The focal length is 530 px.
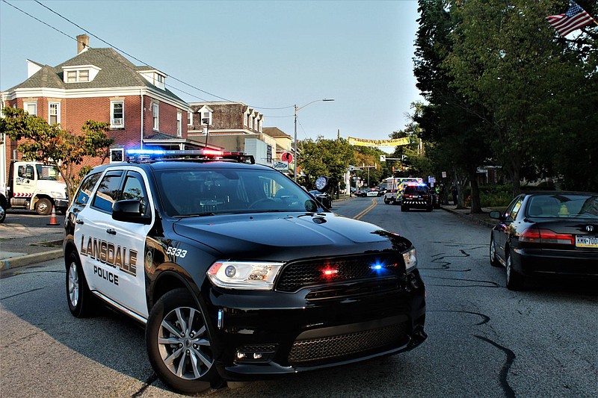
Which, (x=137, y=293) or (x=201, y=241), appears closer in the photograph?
(x=201, y=241)

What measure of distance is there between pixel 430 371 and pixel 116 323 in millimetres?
3484

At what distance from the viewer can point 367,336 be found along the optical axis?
11.8 ft

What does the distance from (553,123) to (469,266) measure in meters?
8.80

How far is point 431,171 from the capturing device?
49.6m

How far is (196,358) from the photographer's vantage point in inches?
146

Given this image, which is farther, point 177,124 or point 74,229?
point 177,124

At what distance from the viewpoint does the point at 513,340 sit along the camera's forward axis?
524 centimetres

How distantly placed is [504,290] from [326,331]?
17.6ft

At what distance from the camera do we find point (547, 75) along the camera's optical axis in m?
17.0

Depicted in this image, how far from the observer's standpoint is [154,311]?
391cm

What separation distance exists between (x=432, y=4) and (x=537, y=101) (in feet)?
34.1

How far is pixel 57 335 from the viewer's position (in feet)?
18.0

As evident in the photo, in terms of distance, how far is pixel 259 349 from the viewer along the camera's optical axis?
3.37 metres

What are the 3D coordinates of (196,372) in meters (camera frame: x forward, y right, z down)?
(3.69, -0.71, 1.21)

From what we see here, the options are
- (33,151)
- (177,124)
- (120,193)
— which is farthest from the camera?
(177,124)

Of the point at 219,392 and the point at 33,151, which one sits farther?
the point at 33,151

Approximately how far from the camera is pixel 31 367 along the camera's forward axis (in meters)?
4.57

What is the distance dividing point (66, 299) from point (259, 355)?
15.9ft

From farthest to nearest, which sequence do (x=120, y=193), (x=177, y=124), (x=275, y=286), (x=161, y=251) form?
1. (x=177, y=124)
2. (x=120, y=193)
3. (x=161, y=251)
4. (x=275, y=286)

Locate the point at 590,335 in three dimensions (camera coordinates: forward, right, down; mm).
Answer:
(5441, 2990, 1405)

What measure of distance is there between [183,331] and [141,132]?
32328 mm

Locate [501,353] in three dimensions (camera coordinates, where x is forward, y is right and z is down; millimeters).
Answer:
(4820, 1839, 1407)
